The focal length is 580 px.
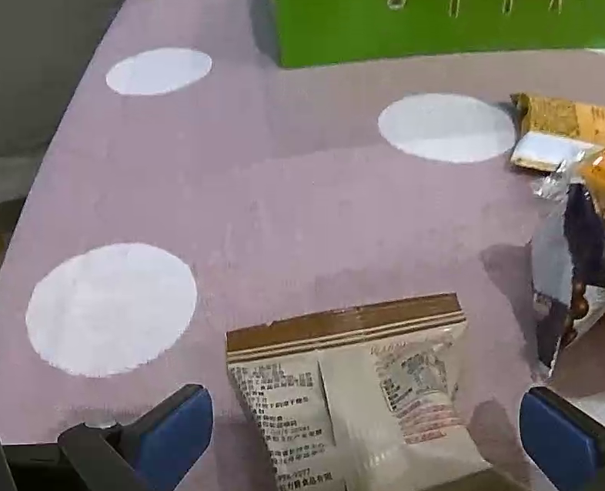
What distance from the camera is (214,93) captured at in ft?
1.067

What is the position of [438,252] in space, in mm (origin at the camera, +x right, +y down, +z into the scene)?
(53, 3, 220)

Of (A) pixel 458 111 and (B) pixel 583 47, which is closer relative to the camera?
(A) pixel 458 111

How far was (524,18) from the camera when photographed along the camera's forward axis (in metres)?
0.332

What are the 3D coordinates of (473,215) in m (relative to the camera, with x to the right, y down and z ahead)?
(0.071, -0.013, 0.234)

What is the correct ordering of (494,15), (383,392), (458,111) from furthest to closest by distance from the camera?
(494,15) > (458,111) > (383,392)

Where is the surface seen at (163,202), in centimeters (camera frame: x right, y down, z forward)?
(-6.3, -1.9, 25.5)

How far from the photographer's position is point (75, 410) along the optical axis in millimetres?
179

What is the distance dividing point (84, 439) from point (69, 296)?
0.451 feet

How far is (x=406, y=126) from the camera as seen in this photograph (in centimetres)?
28.6

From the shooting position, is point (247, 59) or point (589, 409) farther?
point (247, 59)

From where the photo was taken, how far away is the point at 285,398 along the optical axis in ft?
0.520

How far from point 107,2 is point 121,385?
595 millimetres

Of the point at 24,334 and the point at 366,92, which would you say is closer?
the point at 24,334

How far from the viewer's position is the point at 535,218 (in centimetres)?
23.1

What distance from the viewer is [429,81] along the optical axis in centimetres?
32.0

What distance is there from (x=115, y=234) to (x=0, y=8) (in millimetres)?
531

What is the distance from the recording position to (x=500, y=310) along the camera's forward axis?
7.74 inches

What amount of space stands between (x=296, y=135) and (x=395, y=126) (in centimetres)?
5.0

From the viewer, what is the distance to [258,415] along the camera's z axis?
156 mm

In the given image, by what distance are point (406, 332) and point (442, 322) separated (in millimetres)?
12

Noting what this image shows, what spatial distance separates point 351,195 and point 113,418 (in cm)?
13.5

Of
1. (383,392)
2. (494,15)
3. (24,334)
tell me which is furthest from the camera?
(494,15)
